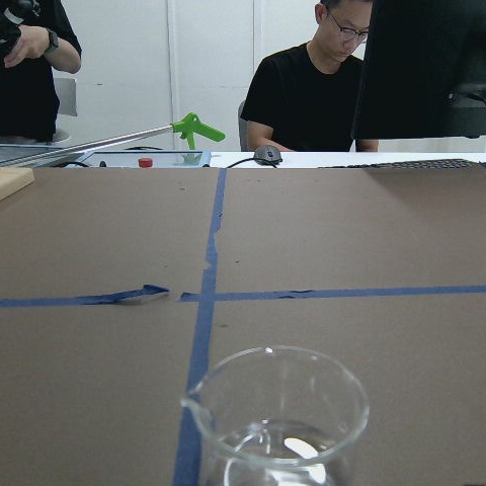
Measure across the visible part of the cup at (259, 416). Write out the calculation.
Actual size ≈ 8.0 cm
Edge pixels: (192, 416), (368, 416)
Apparent size = 368 − 192 = 176 px
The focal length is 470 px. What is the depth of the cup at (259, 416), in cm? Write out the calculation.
Depth = focal length × actual size / apparent size = 470 × 8.0 / 176 = 21.4 cm
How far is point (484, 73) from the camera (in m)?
0.80
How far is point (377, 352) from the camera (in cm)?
26.4
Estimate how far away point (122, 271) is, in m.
0.35
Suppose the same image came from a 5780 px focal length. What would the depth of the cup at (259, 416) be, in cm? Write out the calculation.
Depth = focal length × actual size / apparent size = 5780 × 8.0 / 176 = 262.7 cm
